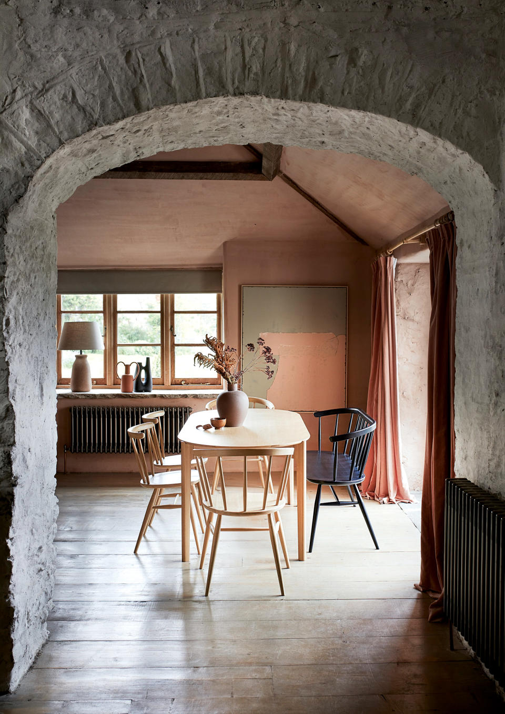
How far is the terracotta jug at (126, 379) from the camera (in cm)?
530.1
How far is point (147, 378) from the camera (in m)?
5.316
